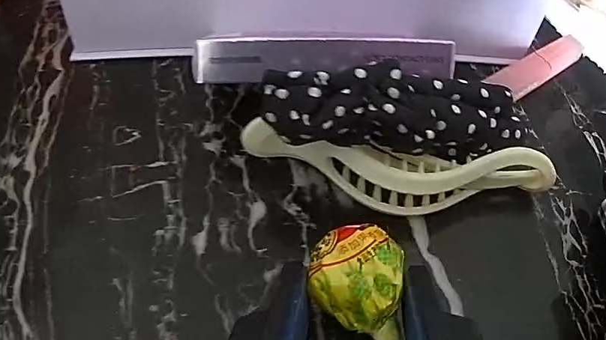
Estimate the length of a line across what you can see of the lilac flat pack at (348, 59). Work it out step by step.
Actual span ≈ 9.0 cm
Opposite edges: (193, 60), (455, 59)
Apparent span = √((455 − 193)² + (60 − 59)²) = 262 px
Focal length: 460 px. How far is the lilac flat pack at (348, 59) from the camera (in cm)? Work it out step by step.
Distance = focal length × actual span ÷ apparent span = 460 × 9.0 ÷ 262 = 15.8 cm
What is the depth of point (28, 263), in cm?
12.6
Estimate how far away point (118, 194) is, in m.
0.148
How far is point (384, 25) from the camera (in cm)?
19.5
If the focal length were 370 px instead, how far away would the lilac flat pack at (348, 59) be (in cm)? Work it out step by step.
Distance = focal length × actual span ÷ apparent span = 370 × 9.0 ÷ 262 = 12.7 cm
